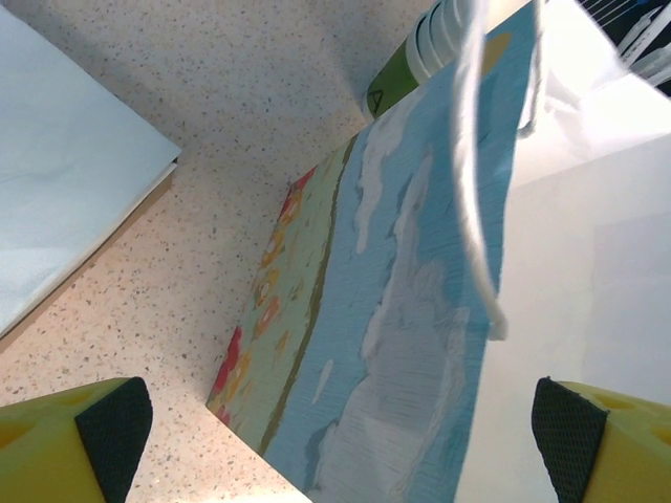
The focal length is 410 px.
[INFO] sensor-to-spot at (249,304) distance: 13.4 inches
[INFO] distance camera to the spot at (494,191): 5.1 inches
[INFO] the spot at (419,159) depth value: 7.3 inches
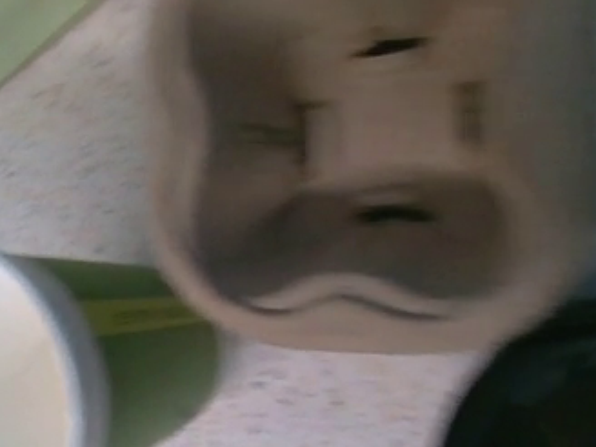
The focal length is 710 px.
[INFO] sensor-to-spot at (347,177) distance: 7.9 inches
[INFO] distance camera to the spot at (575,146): 5.6 inches
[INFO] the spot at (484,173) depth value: 7.4 inches
